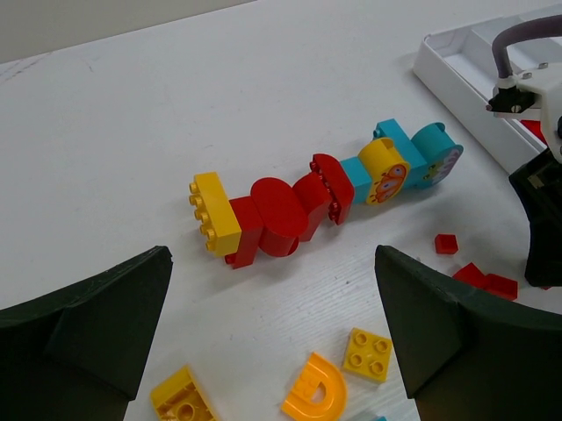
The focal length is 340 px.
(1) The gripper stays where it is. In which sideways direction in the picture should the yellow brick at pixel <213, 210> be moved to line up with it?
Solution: Right
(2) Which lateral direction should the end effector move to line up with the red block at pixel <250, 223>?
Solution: Left
